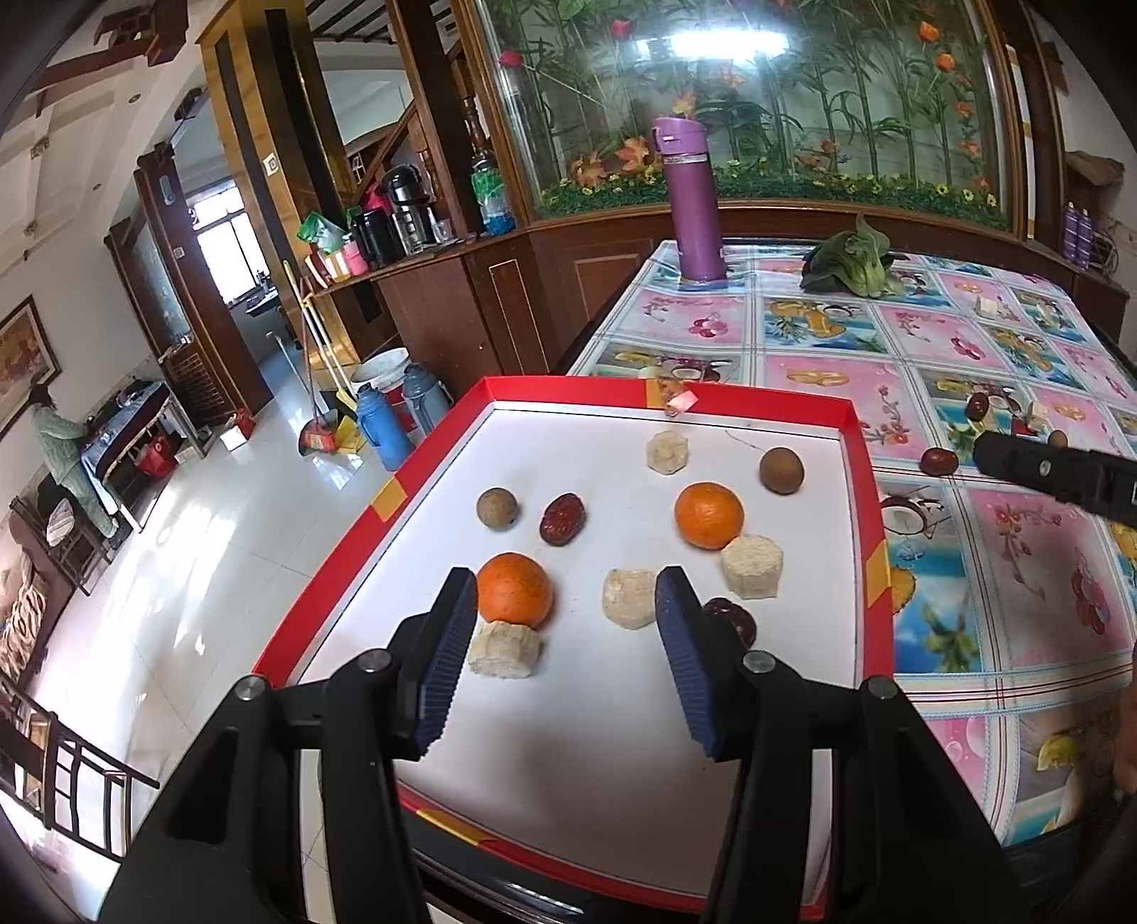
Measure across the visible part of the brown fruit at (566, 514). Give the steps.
True span ≈ 2.8 cm
Opposite edges: (544, 540), (580, 499)
Span in pixels = √((580 − 544)² + (540 − 499)²) = 55 px
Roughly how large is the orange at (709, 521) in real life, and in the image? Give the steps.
True span ≈ 3.0 cm
Opposite edges: (709, 482), (709, 549)
Span in pixels = 549 − 482 = 67 px
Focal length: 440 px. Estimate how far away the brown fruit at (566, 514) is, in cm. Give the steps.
Depth = focal length × true span / span in pixels = 440 × 2.8 / 55 = 22.4 cm
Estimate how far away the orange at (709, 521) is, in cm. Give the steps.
Depth = focal length × true span / span in pixels = 440 × 3.0 / 67 = 19.7 cm
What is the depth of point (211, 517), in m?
1.841
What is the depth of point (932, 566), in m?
0.162
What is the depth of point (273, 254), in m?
1.581
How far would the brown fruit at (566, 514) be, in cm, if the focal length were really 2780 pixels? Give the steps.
Depth = focal length × true span / span in pixels = 2780 × 2.8 / 55 = 141.5 cm
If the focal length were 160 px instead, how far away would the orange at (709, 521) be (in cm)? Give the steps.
Depth = focal length × true span / span in pixels = 160 × 3.0 / 67 = 7.2 cm
